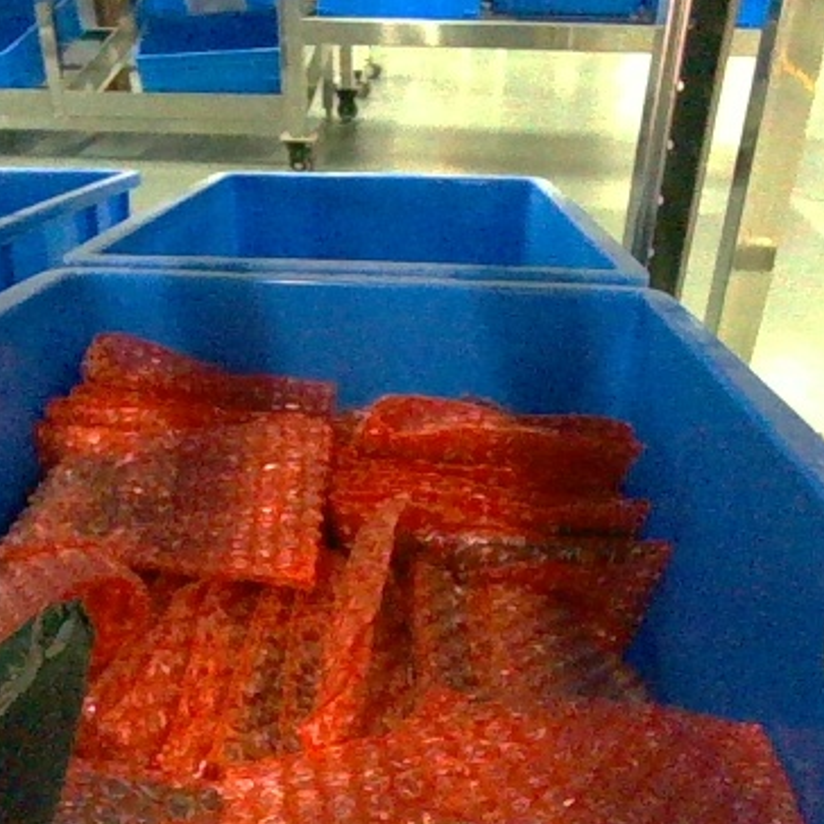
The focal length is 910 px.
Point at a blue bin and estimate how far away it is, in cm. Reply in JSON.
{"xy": [324, 222], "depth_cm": 95.8}
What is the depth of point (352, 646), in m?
0.31
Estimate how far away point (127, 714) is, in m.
0.28
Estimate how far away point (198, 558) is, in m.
0.36
